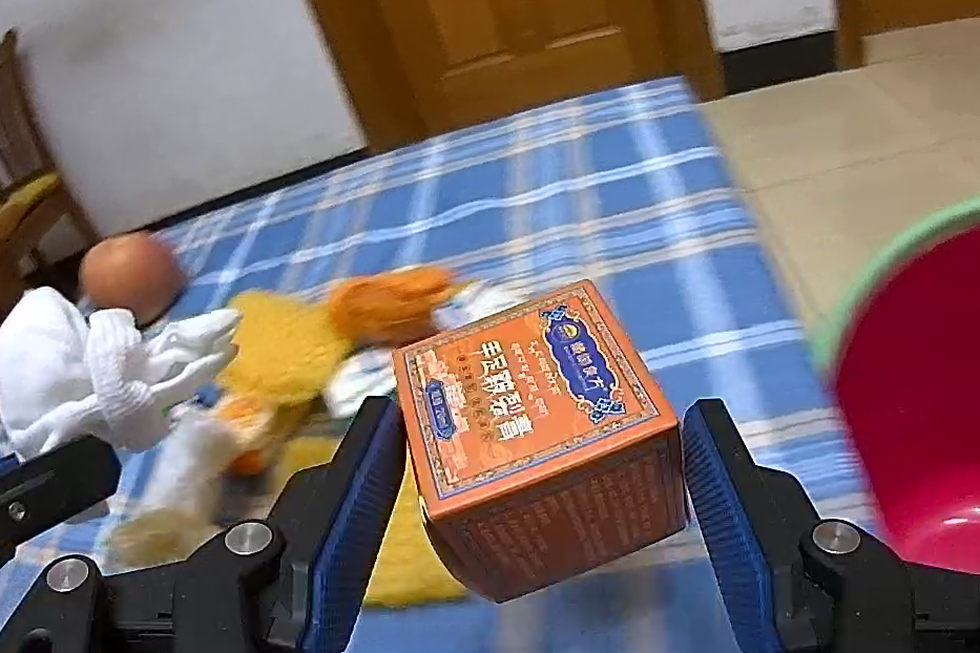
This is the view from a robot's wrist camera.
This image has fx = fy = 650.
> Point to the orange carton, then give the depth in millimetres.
(x=544, y=441), 103 millimetres
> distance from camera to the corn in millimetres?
no corn in this image
